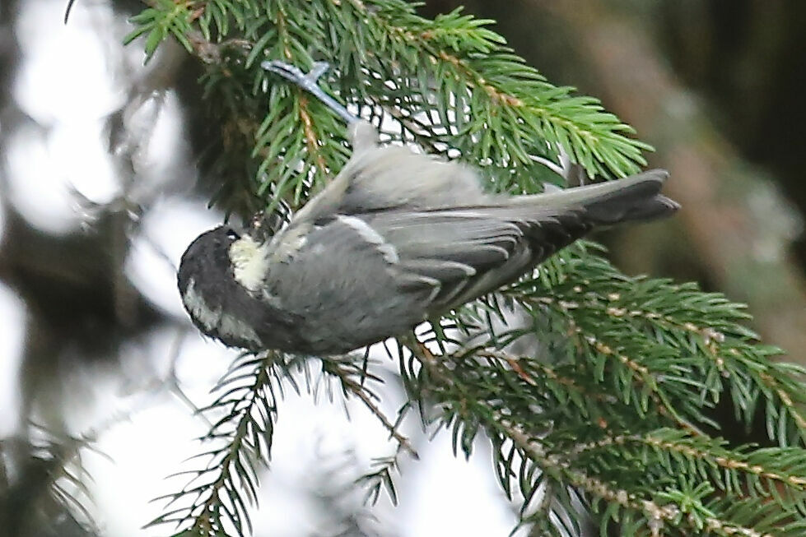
From where the picture was taken, the bird is about 289 millimeters away.
End to end, the bird spans about 103 millimeters.
